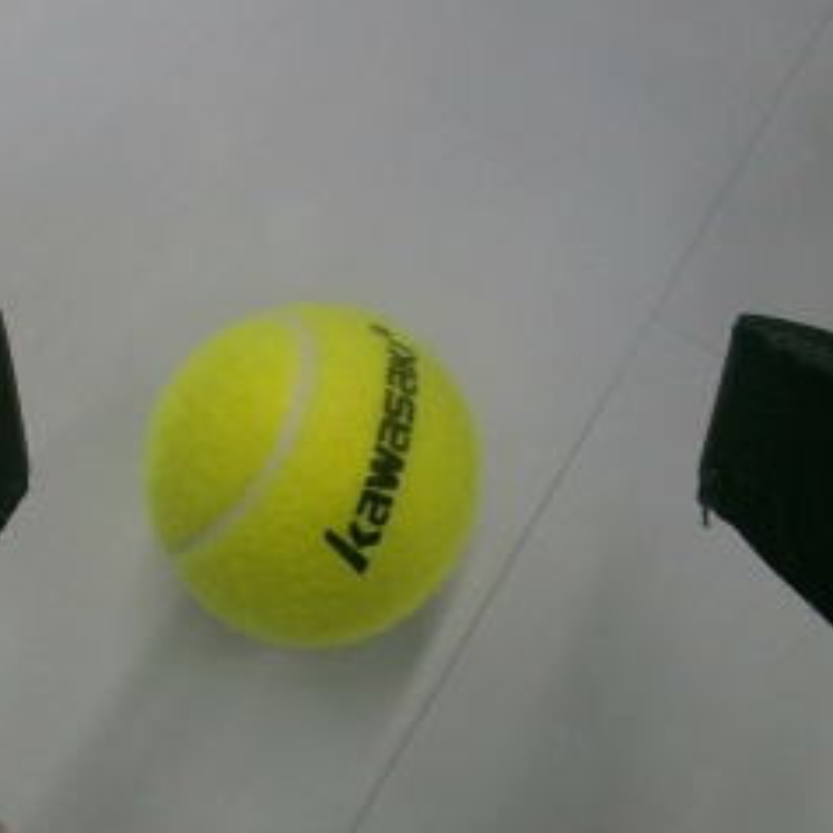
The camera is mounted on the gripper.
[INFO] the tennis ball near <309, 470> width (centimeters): 6
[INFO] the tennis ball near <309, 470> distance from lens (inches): 5
